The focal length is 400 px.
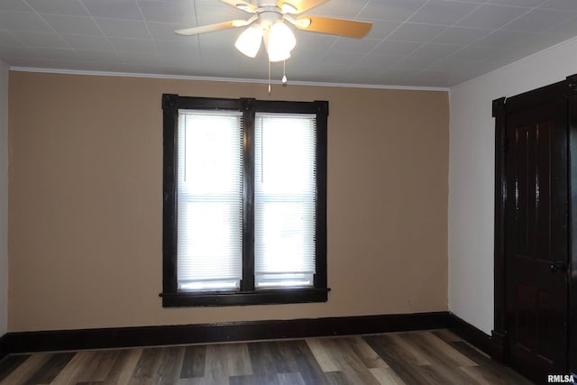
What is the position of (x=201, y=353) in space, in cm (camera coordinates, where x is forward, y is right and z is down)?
(362, -79, 146)

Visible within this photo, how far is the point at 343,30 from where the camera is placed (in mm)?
2086

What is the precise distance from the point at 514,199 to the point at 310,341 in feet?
7.37

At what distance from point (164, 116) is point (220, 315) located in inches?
77.8

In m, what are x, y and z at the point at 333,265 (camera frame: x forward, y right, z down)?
(4.09, 0.45, 0.74)

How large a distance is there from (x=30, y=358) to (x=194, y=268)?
5.15ft

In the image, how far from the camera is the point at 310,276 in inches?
161

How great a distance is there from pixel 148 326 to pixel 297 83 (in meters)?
2.76

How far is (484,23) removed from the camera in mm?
2559

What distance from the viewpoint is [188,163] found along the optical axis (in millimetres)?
3859

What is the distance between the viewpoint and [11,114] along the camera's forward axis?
3602 mm

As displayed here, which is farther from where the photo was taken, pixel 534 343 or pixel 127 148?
pixel 127 148

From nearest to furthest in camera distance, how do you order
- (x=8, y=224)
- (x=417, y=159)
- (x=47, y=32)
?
1. (x=47, y=32)
2. (x=8, y=224)
3. (x=417, y=159)

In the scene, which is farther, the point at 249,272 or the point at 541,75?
the point at 249,272

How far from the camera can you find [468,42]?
289 centimetres

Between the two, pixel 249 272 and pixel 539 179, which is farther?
pixel 249 272

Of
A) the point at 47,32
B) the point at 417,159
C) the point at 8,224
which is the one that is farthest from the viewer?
the point at 417,159

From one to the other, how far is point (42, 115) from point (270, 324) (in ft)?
9.43

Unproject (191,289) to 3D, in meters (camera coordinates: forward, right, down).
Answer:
(3.88, -0.94, 0.94)

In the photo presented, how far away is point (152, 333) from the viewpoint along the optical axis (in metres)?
3.77

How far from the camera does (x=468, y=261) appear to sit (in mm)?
3975

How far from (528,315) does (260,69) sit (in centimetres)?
304

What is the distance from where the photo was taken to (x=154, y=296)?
12.5ft
